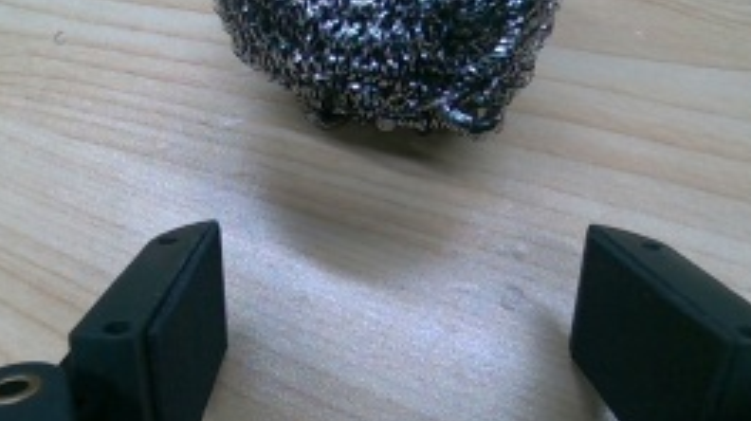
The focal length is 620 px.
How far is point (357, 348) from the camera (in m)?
0.107
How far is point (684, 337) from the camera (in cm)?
7.0
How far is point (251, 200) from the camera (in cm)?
12.1
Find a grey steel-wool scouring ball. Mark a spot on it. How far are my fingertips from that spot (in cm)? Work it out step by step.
Where the fingertips would meet: at (397, 283), depth: about 11.2 cm
Grey steel-wool scouring ball: at (388, 1), depth: about 7.5 cm
Forward = object depth - fingertip depth = 7.5 - 11.2 = -3.7 cm
Right of the fingertips: about -0.4 cm
Down from the fingertips: about -3.6 cm
Distance = sqrt(forward^2 + right^2 + down^2) = sqrt((-3.7)^2 + (-0.4)^2 + (-3.6)^2) = 5.2 cm
